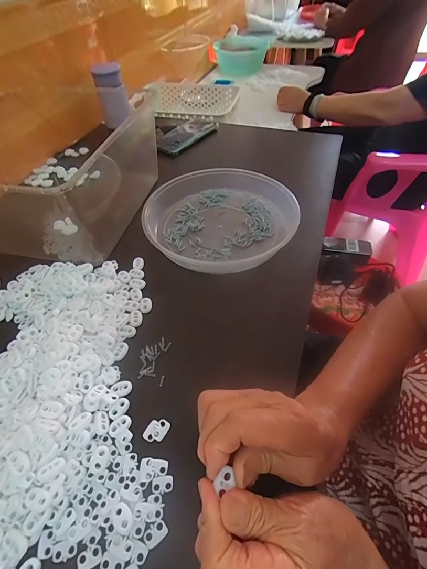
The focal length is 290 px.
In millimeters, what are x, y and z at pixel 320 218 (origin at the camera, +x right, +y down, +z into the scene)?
(168, -104, 461)

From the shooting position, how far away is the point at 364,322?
12.80 inches

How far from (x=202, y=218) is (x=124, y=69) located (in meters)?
1.36

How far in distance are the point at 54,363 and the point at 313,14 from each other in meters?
2.47

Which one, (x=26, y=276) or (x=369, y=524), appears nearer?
(x=369, y=524)

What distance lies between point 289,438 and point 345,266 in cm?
67.3

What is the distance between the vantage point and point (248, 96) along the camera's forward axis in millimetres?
1164

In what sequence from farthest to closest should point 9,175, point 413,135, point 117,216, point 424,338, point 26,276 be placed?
1. point 413,135
2. point 9,175
3. point 117,216
4. point 26,276
5. point 424,338

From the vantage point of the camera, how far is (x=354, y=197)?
3.213 feet

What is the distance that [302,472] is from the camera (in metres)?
0.20

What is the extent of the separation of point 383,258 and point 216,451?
63.90 inches

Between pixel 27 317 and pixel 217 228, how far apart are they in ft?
0.98

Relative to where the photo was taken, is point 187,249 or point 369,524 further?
point 187,249

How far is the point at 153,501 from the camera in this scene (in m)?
0.25

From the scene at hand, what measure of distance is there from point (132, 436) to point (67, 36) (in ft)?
2.45

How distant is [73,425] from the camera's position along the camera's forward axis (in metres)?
0.28

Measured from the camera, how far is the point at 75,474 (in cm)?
26.3

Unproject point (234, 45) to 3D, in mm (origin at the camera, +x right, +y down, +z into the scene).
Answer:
(109, -1233, 1513)

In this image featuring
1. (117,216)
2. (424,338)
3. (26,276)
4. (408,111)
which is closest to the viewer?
(424,338)

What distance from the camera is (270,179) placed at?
49.9 cm

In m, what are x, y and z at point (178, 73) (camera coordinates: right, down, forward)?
(-0.173, -1.032, 1.437)

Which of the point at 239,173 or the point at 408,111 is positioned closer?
the point at 239,173

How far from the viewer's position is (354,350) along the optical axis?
30.0cm
